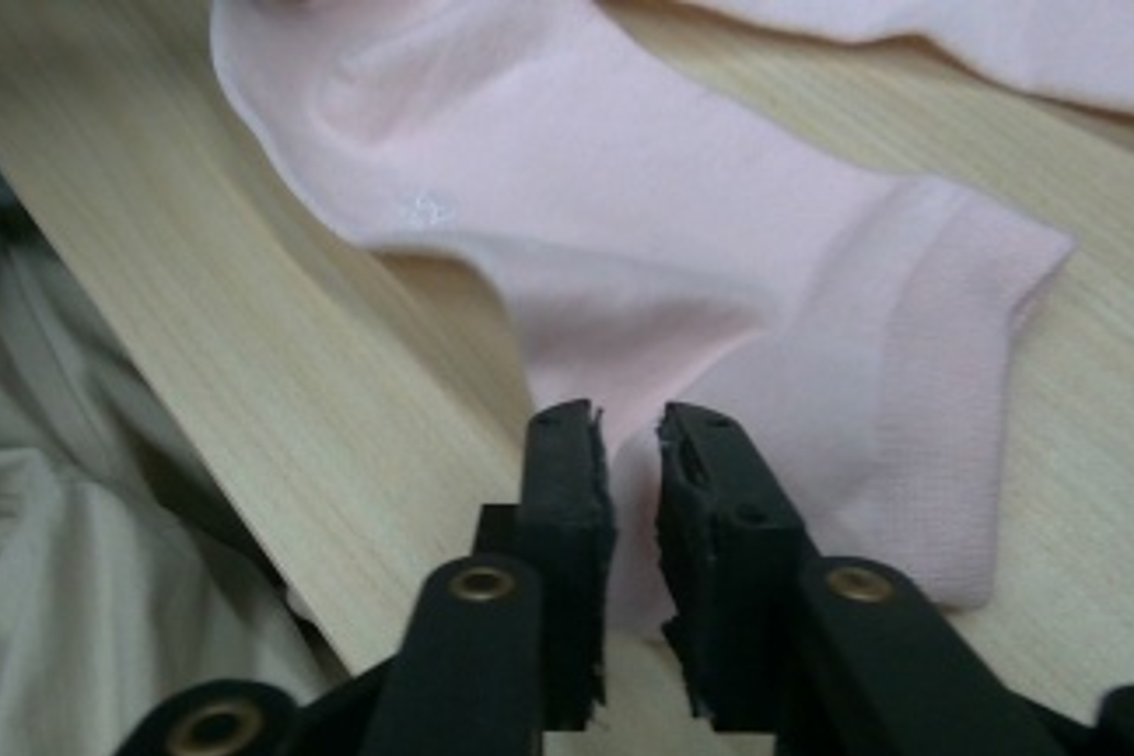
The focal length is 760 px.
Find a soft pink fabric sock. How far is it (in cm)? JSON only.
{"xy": [782, 288], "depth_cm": 11.9}
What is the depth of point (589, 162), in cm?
15.0
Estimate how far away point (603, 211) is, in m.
0.146
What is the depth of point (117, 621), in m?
0.171
